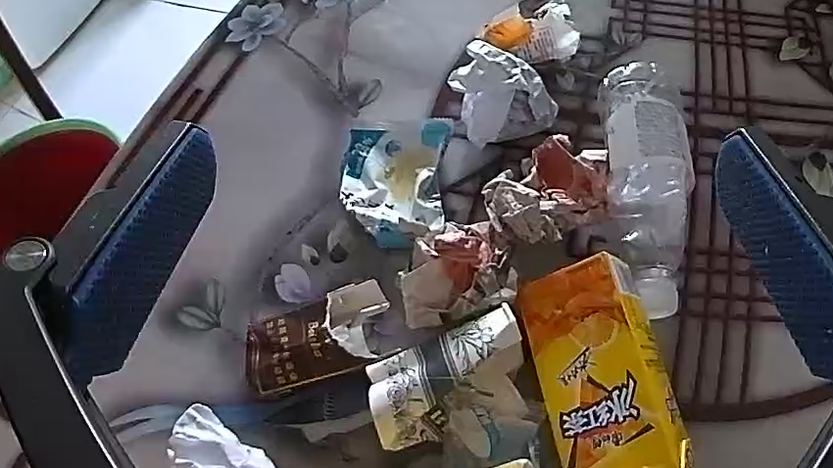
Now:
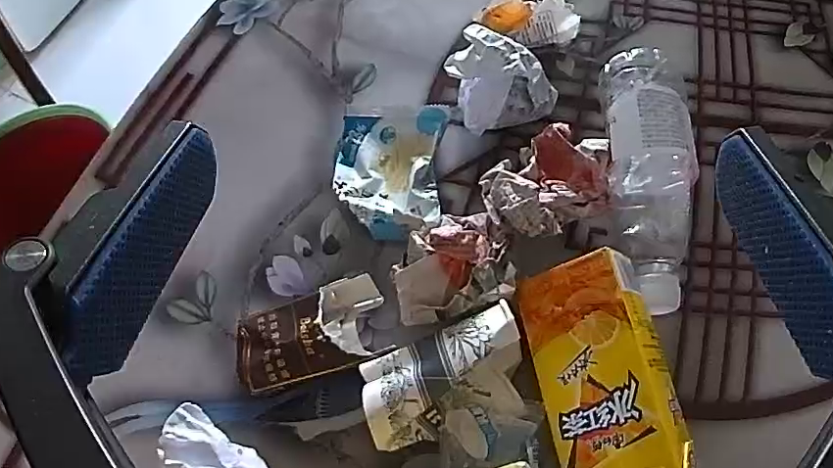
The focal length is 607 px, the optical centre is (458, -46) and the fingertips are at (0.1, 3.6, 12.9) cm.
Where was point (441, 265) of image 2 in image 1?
[444, 269]
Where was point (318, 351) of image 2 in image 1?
[325, 354]
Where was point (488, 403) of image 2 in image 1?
[491, 404]
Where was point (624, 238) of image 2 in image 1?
[623, 244]
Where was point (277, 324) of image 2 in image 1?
[286, 329]
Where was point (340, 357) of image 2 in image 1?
[347, 360]
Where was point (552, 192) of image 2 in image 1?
[552, 200]
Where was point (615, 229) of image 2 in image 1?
[614, 236]
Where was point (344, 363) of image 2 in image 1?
[351, 366]
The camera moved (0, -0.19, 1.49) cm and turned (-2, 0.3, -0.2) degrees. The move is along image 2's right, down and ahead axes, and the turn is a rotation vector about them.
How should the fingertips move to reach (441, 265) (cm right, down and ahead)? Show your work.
Same point in image 1: (444, 269)
Lens distortion: too large to triangulate
Depth by eye ≈ 27.3 cm
Right of the camera ≈ -0.9 cm
Down from the camera ≈ 15.4 cm
Offset = (right, down, depth) - fingertips = (-0.9, 15.4, 27.3) - (0.1, 3.6, 12.9) = (-1.0, 11.8, 14.4) cm
Between the fingers? no
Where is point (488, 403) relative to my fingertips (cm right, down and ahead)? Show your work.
Same point in image 1: (491, 404)
Lens distortion: noticeable, but triangulation still works here
Corrected for the turn = (491, 404) rotated by (2, -0.3, 0.2) degrees = (486, 372)
Disparity in y = 372 - 403 = -31 px
Pixels from centre = 372 - (-46) = 418 px
Depth = (focal length · move down - pixels from centre · move ahead) / disparity = (607 · (-0.19) - 418 · 1.49) / (-31) = (-115.33 - 622.82) / (-31) = -738.15 / (-31) = 23.8 cm
Right of the camera ≈ 1.5 cm
Down from the camera ≈ 22.1 cm
Offset = (right, down, depth) - fingertips = (1.5, 22.1, 23.8) - (0.1, 3.6, 12.9) = (1.4, 18.5, 10.9) cm
Between the fingers? no
